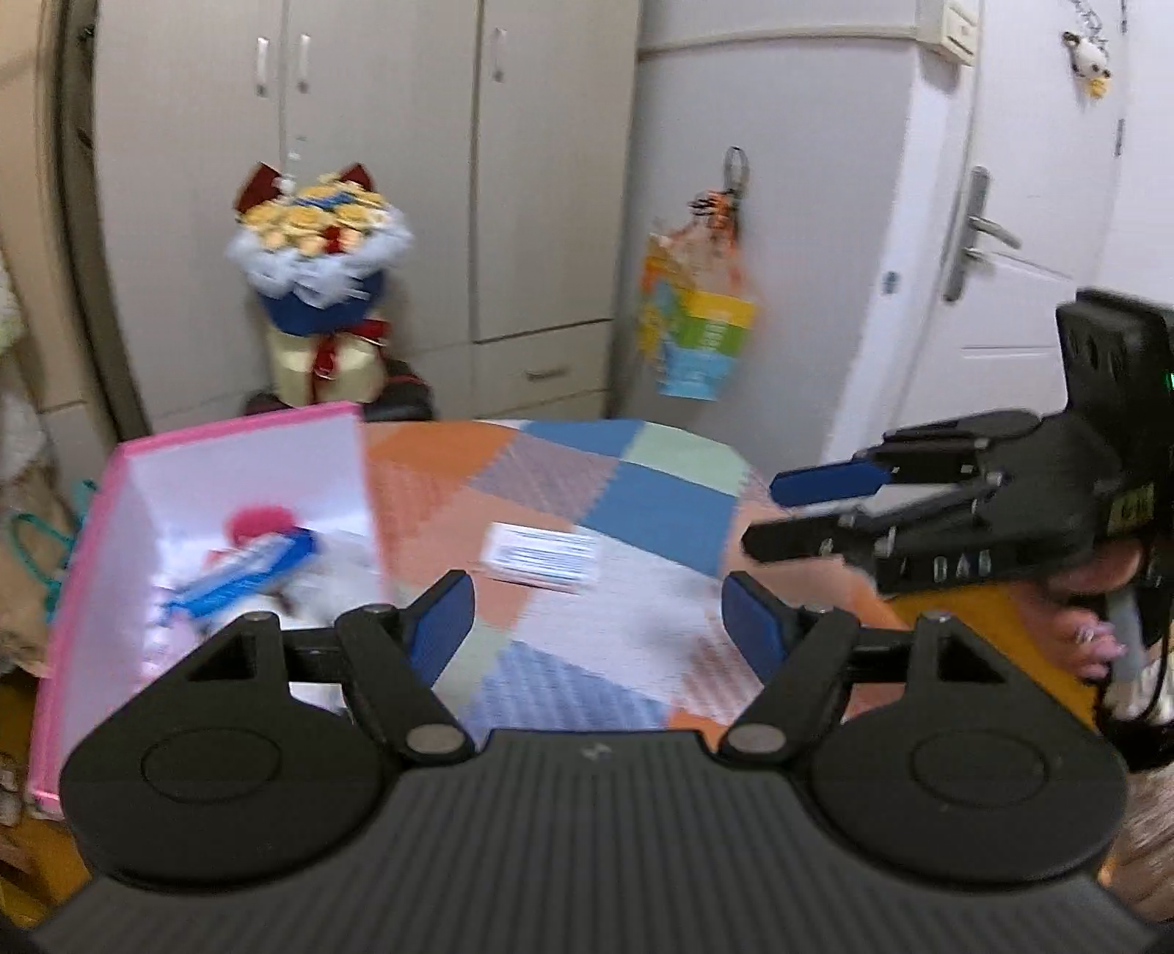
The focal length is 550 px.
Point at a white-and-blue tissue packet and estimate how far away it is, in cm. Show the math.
Pixel: (541, 556)
Opposite edges: (482, 550), (597, 567)
Size in the image = sqrt((597 - 482)^2 + (567 - 550)^2) = 116 px
Real size: about 8.6 cm
Distance = focal length * real size / size in the image = 550 * 8.6 / 116 = 40.8 cm
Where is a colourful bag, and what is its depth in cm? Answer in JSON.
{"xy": [694, 323], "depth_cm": 81.6}
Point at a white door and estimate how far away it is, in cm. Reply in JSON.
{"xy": [1028, 221], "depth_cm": 68.5}
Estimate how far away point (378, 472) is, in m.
0.492
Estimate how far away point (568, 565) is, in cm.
38.9
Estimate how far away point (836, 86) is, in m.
0.588
